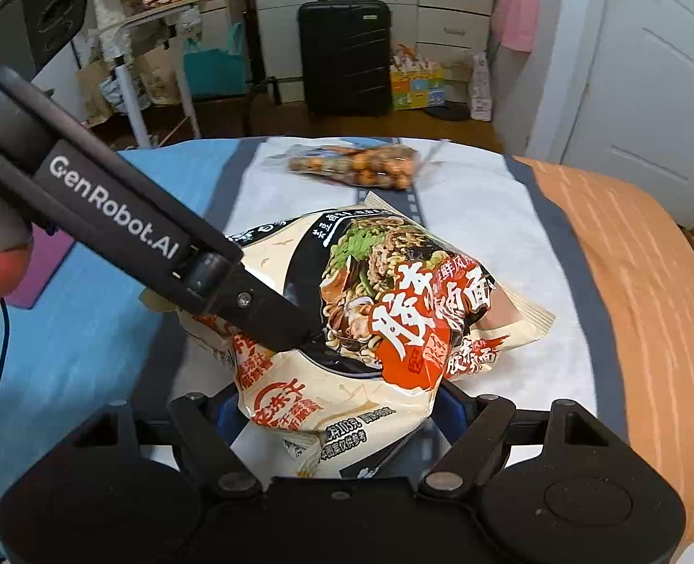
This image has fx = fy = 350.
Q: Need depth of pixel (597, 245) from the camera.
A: 28.9 cm
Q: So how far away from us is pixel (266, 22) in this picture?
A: 121.5 cm
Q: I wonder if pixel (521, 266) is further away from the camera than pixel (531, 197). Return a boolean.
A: false
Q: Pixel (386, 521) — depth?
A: 4.6 cm
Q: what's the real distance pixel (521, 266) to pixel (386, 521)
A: 27.4 cm
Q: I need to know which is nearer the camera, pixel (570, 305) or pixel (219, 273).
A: pixel (219, 273)
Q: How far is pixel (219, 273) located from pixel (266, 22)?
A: 163.6 cm
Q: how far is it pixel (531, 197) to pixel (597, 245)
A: 8.8 cm
